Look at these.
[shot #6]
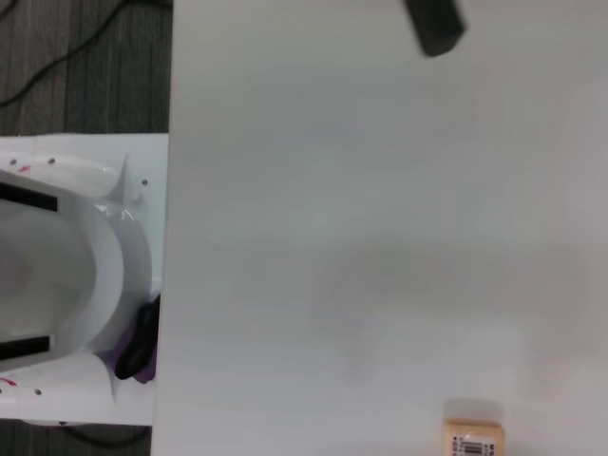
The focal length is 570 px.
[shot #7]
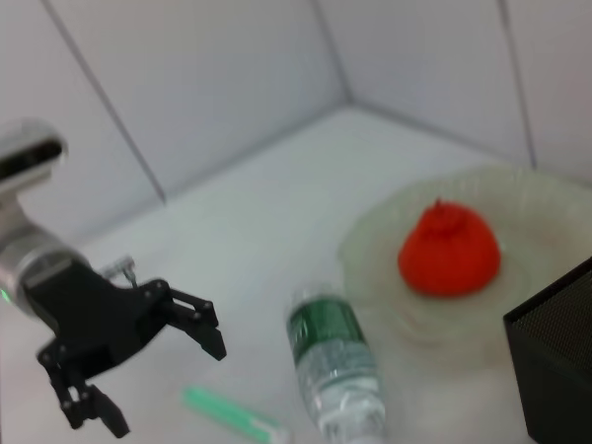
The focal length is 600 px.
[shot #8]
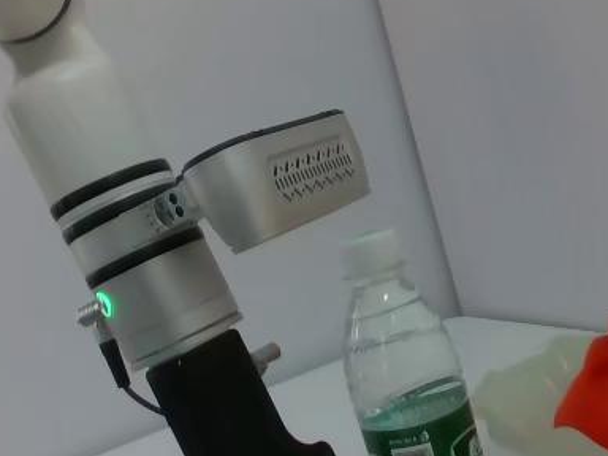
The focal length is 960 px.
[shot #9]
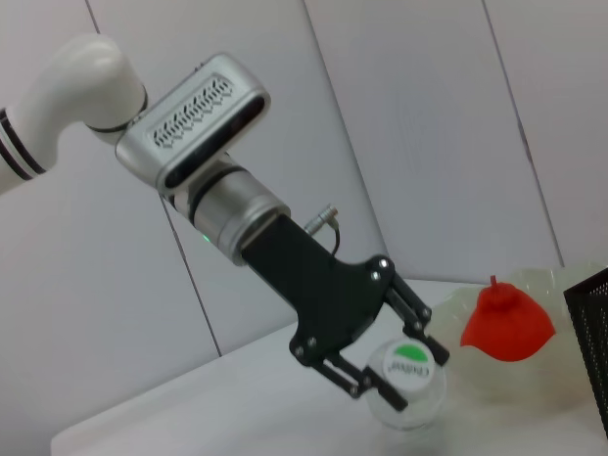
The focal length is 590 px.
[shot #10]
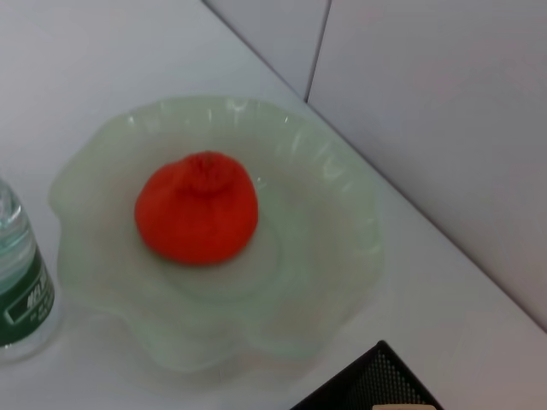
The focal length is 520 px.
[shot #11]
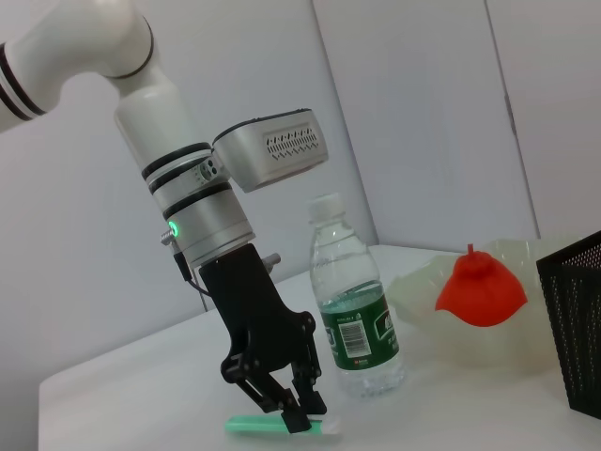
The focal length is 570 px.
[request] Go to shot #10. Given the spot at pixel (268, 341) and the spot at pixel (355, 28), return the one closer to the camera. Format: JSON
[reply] {"result": "spot at pixel (268, 341)"}
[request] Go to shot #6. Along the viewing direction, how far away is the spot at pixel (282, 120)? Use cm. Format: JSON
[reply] {"result_cm": 25.7}
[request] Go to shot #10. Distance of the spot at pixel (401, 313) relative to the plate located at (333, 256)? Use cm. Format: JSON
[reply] {"result_cm": 6.2}
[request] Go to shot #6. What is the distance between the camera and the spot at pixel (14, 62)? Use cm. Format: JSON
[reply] {"result_cm": 111.4}
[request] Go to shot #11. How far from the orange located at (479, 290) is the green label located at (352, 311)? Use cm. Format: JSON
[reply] {"result_cm": 13.8}
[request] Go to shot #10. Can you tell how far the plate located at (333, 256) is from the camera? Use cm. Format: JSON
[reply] {"result_cm": 38.1}
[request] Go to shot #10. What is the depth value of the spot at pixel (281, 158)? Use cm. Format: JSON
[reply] {"result_cm": 40.6}
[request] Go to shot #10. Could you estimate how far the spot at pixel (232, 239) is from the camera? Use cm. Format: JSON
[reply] {"result_cm": 34.8}
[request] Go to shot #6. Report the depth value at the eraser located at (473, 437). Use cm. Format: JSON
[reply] {"result_cm": 23.1}
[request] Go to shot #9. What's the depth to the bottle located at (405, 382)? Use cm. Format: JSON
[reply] {"result_cm": 42.0}
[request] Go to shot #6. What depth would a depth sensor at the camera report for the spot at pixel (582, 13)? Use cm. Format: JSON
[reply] {"result_cm": 24.7}
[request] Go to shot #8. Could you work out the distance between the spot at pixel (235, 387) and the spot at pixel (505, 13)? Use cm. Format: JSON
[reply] {"result_cm": 53.6}
